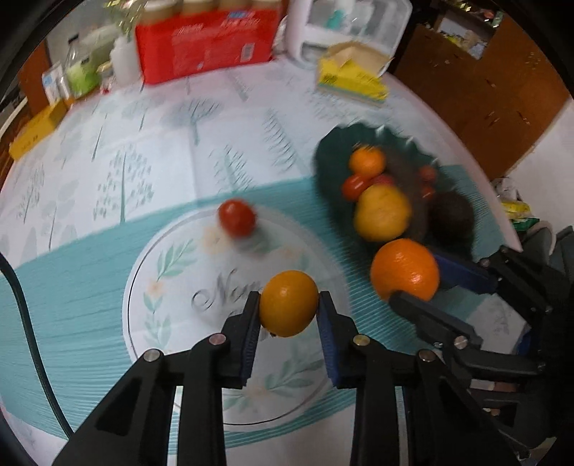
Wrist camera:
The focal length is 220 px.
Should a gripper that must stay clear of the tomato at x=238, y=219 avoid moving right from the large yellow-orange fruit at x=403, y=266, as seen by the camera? no
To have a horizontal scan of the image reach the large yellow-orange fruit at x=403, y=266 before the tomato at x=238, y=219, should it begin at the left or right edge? right
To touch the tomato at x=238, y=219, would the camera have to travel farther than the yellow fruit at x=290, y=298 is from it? yes
